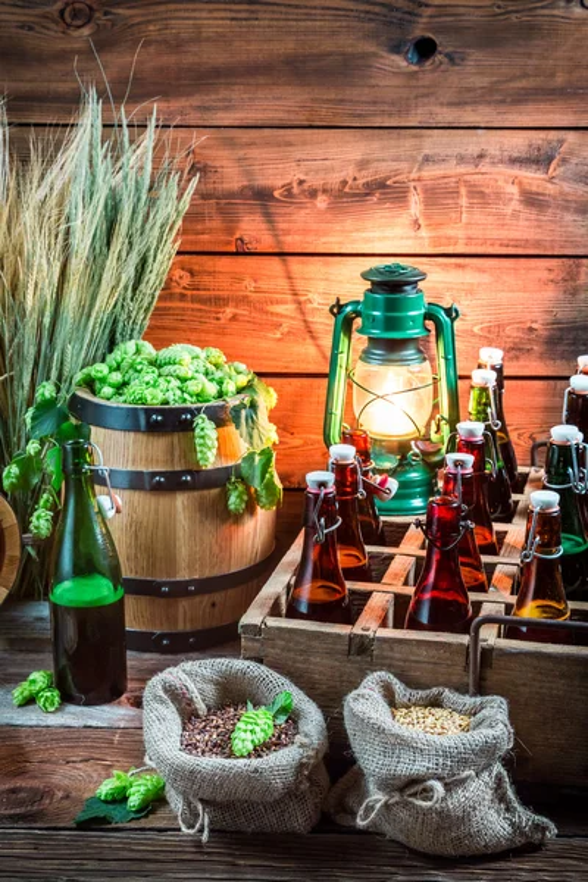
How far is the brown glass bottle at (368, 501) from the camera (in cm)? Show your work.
Opposite edges: (353, 429), (377, 545)
True span ≈ 15.9 cm
Span in pixels = √((377 - 353)² + (545 - 429)²) = 118 px
Focal length ≈ 1170 px
Depth = focal length × true span / span in pixels = 1170 × 15.9 / 118 = 157.7 cm
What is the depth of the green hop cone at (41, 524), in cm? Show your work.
Opposite edges: (42, 508), (42, 540)
True span ≈ 4.5 cm
Span in pixels = 540 - 508 = 32 px
Depth = focal length × true span / span in pixels = 1170 × 4.5 / 32 = 164.5 cm
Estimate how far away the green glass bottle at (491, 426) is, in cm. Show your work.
Opposite edges: (478, 368), (499, 521)
True span ≈ 21.6 cm
Span in pixels = √((499 - 478)² + (521 - 368)²) = 154 px
Depth = focal length × true span / span in pixels = 1170 × 21.6 / 154 = 164.1 cm
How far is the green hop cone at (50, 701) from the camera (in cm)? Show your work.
Opposite edges: (35, 701), (61, 701)
True span ≈ 3.3 cm
Span in pixels = 61 - 35 = 26 px
Depth = focal length × true span / span in pixels = 1170 × 3.3 / 26 = 148.5 cm
